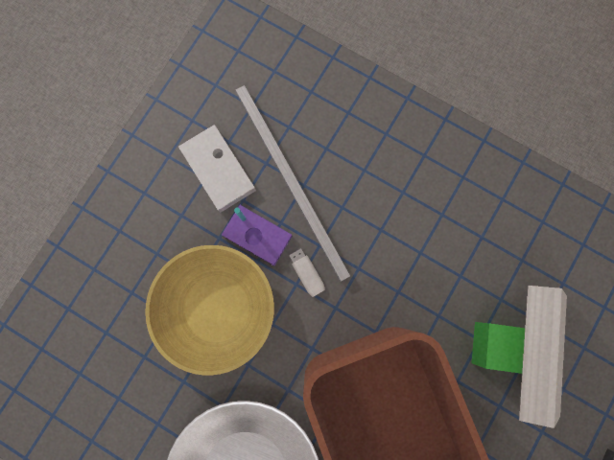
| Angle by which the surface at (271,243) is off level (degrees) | 0 degrees |
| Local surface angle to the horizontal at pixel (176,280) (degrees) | 50 degrees |
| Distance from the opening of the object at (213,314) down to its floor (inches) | 1.4 inches |
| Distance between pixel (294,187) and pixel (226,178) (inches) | 2.7 inches |
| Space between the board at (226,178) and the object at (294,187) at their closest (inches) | 1.2 inches |
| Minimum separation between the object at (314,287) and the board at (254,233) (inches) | 0.3 inches |
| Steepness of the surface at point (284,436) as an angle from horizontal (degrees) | 31 degrees |
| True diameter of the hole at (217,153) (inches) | 0.4 inches |
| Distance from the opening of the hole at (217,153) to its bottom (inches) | 0.5 inches |
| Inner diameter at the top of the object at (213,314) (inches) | 4.5 inches |
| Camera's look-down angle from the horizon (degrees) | 81 degrees |
